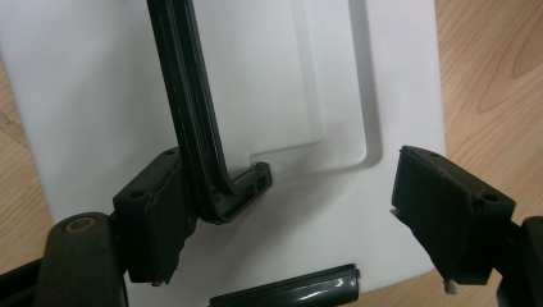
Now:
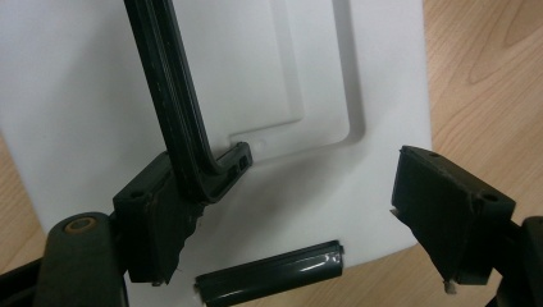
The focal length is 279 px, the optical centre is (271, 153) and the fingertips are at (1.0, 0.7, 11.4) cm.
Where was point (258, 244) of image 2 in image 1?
[272, 266]
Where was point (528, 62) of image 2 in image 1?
[535, 92]
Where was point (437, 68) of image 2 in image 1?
[448, 96]
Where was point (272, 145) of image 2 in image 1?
[292, 166]
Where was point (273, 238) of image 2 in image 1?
[288, 260]
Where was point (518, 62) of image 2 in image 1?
[525, 92]
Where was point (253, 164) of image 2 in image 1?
[272, 184]
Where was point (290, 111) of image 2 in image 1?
[310, 133]
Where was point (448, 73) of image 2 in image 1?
[459, 101]
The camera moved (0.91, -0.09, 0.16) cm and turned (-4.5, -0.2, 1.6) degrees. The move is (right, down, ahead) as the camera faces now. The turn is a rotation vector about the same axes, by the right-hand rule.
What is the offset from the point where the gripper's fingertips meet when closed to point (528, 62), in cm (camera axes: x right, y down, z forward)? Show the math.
In image 1: (535, 92)
Lens distortion: small, but the shift is too small to rely on once the turn is undone
Depth by eye ≈ 15.7 cm
Right of the camera ≈ 14.6 cm
Down from the camera ≈ -5.2 cm
Offset = (right, down, depth) - fingertips = (14.6, -5.2, 15.7) - (1.0, 0.7, 11.4) = (13.6, -5.9, 4.3) cm
Between the fingers? no
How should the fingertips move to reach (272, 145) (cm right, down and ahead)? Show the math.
In image 1: (292, 166)
Lens distortion: small
Without the rotation = (292, 166) rotated by (4.5, 0.2, -1.6) degrees = (293, 143)
Parallax in x = 293 - 272 = 21 px
Pixels from centre = 293 - 271 = 22 px
Depth = (focal length × move right - pixels from centre × move ahead) / parallax = (279 × 0.91 - 22 × 0.16) / 21 = (253.89 - 3.52) / 21 = 250.37 / 21 = 11.9 cm
Right of the camera = (x - centre x) × depth / focal length = (272 - 271) × 11.9 / 279 = 0.0 cm
Down from the camera = (y - centre y) × depth / focal length = (145 - 153) × 11.9 / 279 = -0.3 cm
Offset = (right, down, depth) - fingertips = (0.0, -0.3, 11.9) - (1.0, 0.7, 11.4) = (-1.0, -1.0, 0.5) cm
Between the fingers? maybe
